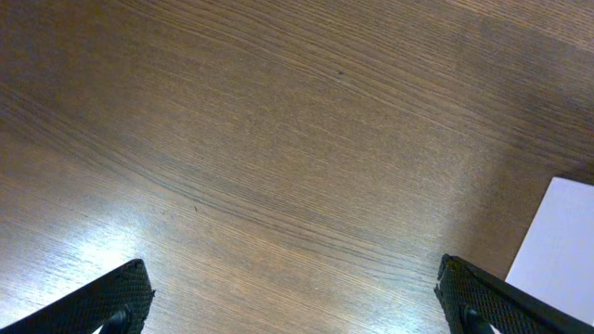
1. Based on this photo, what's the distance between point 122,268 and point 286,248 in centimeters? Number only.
25.1
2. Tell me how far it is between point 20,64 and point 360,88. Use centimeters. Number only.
35.7
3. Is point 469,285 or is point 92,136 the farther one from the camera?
point 92,136
